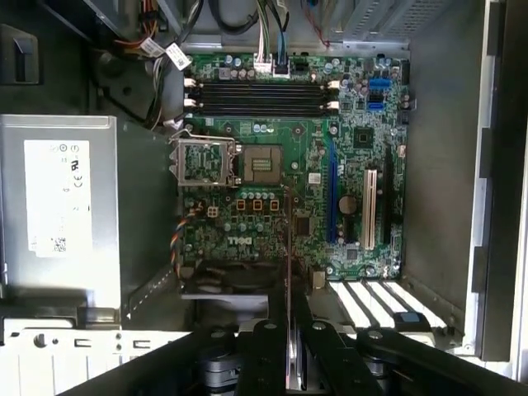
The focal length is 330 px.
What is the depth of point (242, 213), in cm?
36.0
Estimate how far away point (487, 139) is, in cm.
20.6
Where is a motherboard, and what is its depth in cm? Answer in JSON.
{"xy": [290, 153], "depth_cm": 35.7}
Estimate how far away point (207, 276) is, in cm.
26.1
